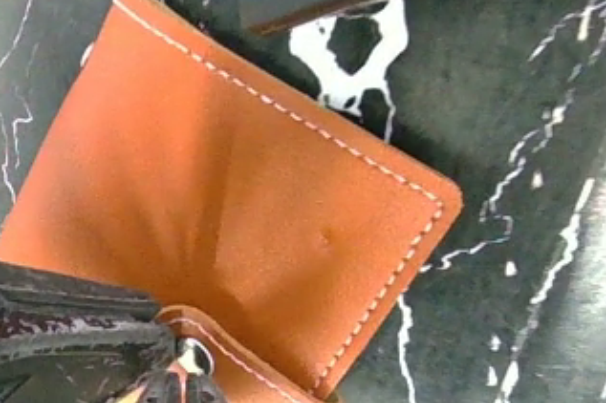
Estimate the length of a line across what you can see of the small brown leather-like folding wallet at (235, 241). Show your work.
Real size ≈ 7.8 cm
Opposite edges: (51, 127), (376, 328)
Size in the image = sqrt((376 - 51)^2 + (328 - 127)^2) = 382 px
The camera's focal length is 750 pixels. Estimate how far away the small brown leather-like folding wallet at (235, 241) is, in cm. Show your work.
Distance from the camera = focal length * real size / size in the image = 750 * 7.8 / 382 = 15.3 cm
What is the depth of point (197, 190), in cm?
14.7
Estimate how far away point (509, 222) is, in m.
0.139
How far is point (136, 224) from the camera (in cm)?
15.3
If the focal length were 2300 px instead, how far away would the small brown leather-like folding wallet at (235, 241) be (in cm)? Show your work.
Distance from the camera = focal length * real size / size in the image = 2300 * 7.8 / 382 = 47.0 cm
